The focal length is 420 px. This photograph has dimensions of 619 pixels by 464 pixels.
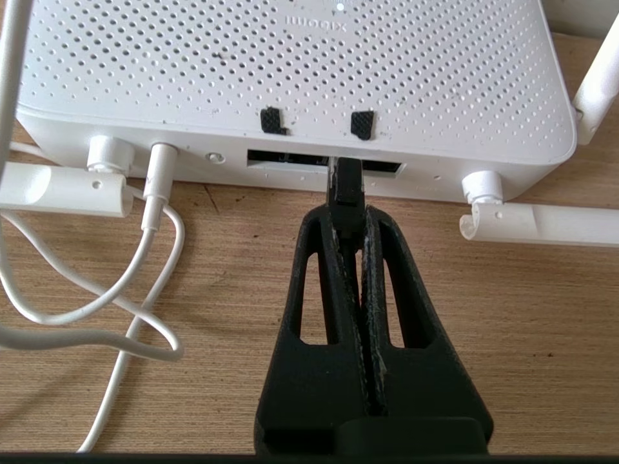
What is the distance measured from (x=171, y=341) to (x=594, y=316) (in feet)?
0.519

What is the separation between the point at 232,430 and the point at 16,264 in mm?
90

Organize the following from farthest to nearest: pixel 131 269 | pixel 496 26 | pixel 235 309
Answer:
pixel 496 26 > pixel 235 309 > pixel 131 269

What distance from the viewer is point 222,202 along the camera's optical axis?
15.8cm

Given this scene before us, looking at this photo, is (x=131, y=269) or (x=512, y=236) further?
(x=512, y=236)

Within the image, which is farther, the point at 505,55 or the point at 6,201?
the point at 505,55

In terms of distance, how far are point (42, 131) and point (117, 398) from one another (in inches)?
3.40

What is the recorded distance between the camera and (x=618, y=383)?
0.505ft

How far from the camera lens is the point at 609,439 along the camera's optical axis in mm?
145

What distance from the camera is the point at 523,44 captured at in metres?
0.163

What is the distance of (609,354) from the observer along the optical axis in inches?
6.21

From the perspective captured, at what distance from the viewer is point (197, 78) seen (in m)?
0.134

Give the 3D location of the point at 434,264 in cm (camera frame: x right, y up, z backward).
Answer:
(4.8, -1.3, -16.1)

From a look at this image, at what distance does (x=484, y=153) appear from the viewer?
0.142 meters

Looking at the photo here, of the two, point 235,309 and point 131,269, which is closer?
point 131,269

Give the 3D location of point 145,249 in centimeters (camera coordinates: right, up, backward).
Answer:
(-4.8, -0.5, -12.3)

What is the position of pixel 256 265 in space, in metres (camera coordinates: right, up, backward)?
(-0.019, -0.012, -0.151)

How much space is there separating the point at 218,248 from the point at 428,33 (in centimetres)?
11.1

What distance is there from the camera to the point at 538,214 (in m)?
0.147

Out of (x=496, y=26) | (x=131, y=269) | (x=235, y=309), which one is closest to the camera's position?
(x=131, y=269)

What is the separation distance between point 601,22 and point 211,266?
0.243 meters

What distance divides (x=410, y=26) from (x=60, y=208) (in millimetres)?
135

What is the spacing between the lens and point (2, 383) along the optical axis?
12.5 centimetres
